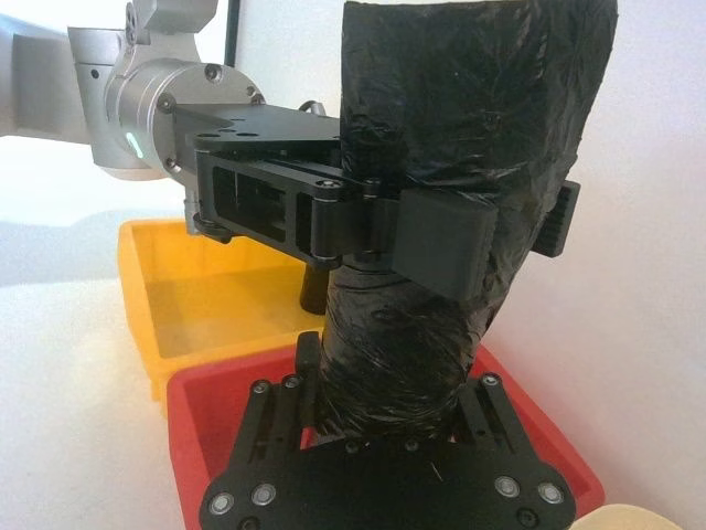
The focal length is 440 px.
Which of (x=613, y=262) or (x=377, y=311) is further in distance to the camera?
(x=613, y=262)

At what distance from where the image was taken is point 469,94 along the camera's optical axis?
79mm

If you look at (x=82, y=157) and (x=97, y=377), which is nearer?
(x=97, y=377)

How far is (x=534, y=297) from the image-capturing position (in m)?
0.349

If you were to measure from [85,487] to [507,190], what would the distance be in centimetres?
32.1

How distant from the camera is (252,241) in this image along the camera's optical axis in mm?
456

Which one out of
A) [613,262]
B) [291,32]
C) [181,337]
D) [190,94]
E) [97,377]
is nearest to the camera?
[190,94]

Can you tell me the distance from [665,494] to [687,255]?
15.7 centimetres

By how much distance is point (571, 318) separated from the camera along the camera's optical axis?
32.4cm

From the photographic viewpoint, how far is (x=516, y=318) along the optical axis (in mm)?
366

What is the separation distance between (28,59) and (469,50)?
10.96 inches

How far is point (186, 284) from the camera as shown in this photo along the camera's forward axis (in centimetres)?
43.7

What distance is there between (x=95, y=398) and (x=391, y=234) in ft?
1.057

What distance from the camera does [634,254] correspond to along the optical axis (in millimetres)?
281

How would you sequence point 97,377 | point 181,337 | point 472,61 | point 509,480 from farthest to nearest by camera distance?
point 181,337, point 97,377, point 509,480, point 472,61

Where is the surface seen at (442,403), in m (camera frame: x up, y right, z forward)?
(-0.041, 0.026, 0.128)

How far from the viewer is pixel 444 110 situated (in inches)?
3.23

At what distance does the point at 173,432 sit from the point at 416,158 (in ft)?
0.738

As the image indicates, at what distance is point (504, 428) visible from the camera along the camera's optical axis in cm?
13.0

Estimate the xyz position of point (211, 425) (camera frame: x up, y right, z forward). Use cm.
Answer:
(-11.5, -10.2, 30.7)

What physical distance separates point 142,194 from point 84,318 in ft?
0.706

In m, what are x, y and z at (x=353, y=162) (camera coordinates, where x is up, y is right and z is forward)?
(0.024, 0.000, 0.101)
